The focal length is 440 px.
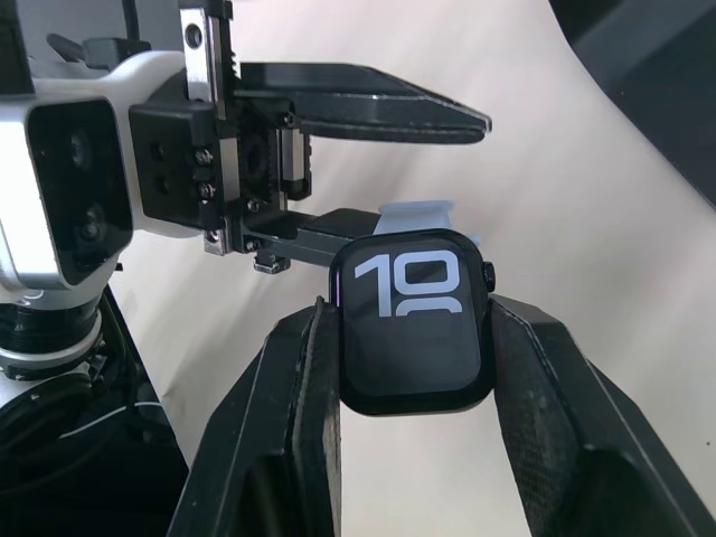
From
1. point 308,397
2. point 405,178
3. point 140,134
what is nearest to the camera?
point 308,397

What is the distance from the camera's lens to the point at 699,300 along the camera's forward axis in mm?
142

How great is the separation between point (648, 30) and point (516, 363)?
0.16 m

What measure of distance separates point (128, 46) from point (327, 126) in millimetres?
84

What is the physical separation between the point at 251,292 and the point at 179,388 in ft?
0.32

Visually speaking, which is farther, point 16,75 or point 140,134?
point 140,134

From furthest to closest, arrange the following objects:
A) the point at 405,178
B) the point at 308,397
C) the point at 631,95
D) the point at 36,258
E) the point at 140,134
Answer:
the point at 405,178, the point at 631,95, the point at 140,134, the point at 36,258, the point at 308,397

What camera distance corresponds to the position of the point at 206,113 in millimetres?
120

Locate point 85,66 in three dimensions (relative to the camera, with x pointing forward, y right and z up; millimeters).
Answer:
(152, -96, 70)

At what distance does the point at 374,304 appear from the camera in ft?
0.32

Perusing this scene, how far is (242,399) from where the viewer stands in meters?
0.07

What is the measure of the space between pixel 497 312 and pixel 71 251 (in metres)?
0.10

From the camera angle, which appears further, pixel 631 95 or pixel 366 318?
pixel 631 95

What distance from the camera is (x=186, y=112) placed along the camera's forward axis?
0.391ft

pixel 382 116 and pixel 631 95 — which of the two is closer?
pixel 382 116

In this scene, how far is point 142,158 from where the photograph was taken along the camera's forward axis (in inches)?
5.05

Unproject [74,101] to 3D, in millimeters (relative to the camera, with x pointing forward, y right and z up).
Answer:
(101, -66, 38)

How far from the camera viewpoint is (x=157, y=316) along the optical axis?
1.288 feet

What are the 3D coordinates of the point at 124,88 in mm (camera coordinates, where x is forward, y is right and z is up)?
(123, -66, 50)

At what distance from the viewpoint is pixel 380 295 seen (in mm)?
97

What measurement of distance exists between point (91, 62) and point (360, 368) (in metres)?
0.14

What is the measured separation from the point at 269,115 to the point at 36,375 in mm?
210

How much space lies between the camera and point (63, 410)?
255 mm
